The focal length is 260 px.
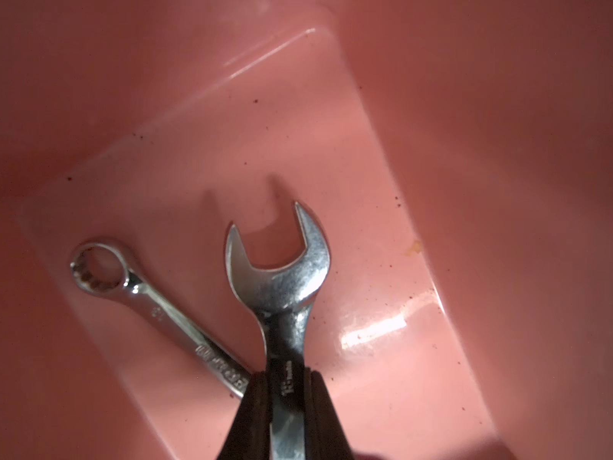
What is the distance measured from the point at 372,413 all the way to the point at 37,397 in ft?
0.399

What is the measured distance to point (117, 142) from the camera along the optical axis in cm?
8.8

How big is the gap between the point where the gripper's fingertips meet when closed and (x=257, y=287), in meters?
0.035

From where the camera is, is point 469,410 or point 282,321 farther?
point 469,410

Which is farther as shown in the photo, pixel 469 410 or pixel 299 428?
pixel 469 410

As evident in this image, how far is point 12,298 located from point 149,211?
2.03 inches

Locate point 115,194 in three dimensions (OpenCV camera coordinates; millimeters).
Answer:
(-70, -12, 89)

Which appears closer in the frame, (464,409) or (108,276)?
(108,276)

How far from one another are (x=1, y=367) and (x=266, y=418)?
3.21 inches

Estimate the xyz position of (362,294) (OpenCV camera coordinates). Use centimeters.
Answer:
(2.2, 2.4, 10.3)

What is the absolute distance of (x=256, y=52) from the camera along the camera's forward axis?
0.088 meters

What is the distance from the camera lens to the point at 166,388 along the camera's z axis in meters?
0.101

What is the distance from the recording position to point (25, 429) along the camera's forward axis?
6.9 cm

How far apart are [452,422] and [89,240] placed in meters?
0.163

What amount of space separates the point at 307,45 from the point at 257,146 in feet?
0.117

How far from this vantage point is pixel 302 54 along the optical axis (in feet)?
0.295

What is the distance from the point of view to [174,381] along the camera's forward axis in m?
0.100

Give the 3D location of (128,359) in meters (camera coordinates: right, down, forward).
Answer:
(-0.072, 0.049, 0.098)

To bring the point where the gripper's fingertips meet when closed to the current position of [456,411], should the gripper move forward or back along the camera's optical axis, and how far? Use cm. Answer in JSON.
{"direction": "forward", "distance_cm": 2.0}

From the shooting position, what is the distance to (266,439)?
7.2 cm

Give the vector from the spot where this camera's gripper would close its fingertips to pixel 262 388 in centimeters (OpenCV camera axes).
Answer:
(-0.7, -0.5, -1.2)

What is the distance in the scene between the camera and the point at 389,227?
0.328ft

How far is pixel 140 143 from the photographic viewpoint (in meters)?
0.088

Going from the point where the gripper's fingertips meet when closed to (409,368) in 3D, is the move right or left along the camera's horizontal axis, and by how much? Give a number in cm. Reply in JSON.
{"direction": "right", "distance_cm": 4.9}

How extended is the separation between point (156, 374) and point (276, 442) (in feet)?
0.181
